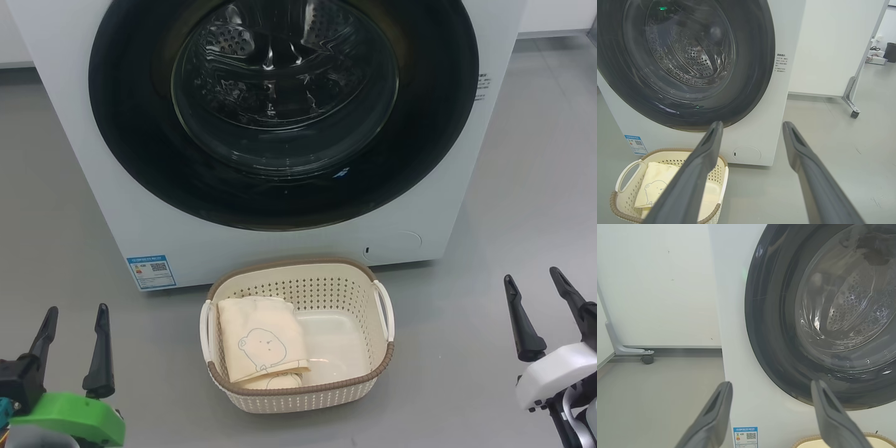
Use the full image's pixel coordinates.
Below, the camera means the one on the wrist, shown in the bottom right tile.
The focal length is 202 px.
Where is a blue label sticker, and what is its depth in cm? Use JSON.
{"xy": [745, 440], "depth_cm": 56.4}
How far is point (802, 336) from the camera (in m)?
0.45
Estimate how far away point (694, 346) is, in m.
1.11
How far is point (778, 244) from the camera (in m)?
0.32
